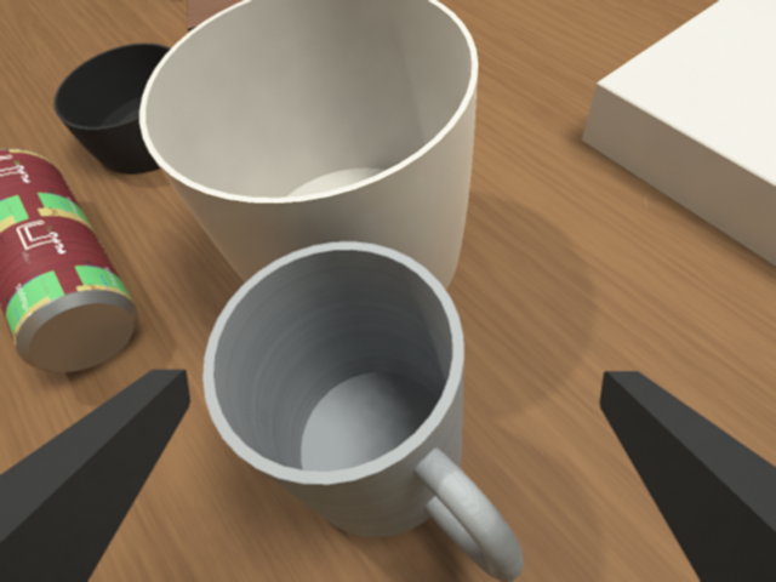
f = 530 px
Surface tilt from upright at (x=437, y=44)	1°
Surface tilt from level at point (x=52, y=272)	17°
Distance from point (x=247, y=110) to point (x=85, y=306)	12cm
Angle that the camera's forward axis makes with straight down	32°
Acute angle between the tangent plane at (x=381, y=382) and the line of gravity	90°
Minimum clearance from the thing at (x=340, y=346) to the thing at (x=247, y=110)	1cm
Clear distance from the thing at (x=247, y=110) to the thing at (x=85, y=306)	5cm
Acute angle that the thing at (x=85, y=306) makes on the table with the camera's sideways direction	53°
